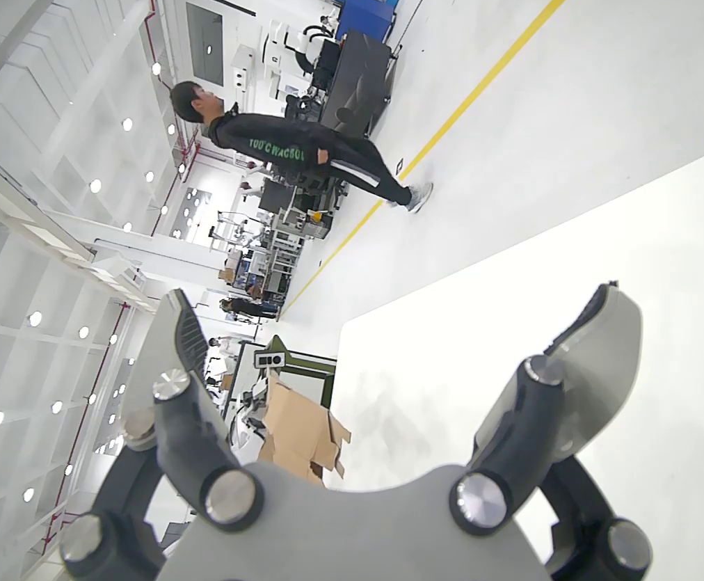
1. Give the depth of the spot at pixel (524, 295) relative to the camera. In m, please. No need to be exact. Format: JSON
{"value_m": 0.37}
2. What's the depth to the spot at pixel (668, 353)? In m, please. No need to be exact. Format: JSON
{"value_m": 0.22}
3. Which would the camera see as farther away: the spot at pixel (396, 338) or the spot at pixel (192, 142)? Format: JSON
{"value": "spot at pixel (192, 142)"}
